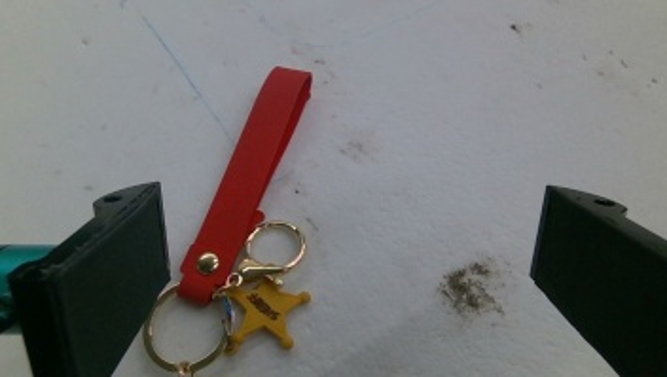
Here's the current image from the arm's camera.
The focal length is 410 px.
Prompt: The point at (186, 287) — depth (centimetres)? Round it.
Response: 14

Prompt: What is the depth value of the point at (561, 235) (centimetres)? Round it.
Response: 9

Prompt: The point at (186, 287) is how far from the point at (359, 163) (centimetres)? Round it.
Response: 9

